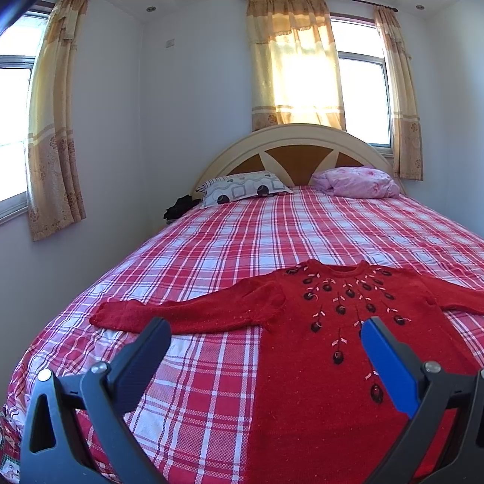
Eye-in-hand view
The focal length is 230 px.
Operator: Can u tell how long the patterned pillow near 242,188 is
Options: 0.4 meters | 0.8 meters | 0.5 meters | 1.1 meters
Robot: 0.5 meters
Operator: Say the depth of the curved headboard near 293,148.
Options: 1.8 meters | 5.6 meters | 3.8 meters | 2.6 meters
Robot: 1.8 meters
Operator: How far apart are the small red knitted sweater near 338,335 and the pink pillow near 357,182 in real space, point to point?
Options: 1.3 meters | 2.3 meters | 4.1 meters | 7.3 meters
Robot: 1.3 meters
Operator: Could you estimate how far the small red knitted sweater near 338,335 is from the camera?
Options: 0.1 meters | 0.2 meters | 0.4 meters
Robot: 0.4 meters
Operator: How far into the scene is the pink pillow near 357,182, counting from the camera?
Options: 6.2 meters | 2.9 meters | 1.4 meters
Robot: 1.4 meters
